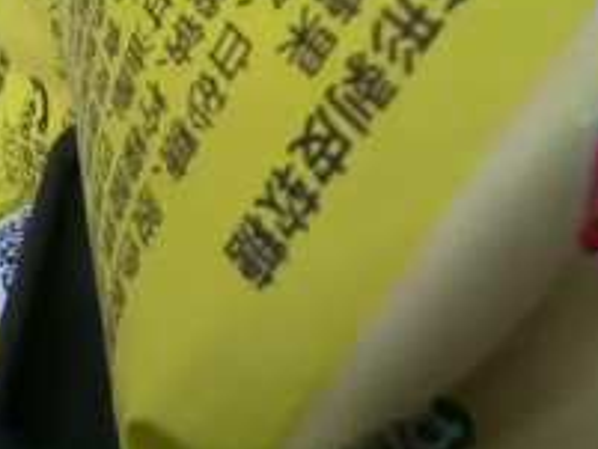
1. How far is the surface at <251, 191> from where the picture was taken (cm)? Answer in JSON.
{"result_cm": 6.6}
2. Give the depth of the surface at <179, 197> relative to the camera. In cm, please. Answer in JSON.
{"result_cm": 6.9}
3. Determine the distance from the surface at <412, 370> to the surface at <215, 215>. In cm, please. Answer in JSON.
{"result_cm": 1.6}
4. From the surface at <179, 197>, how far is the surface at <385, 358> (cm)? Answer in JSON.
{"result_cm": 1.8}
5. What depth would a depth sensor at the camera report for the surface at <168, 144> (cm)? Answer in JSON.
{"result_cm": 7.1}
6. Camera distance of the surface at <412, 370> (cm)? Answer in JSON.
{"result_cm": 6.4}
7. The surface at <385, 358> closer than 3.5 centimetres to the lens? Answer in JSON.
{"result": false}
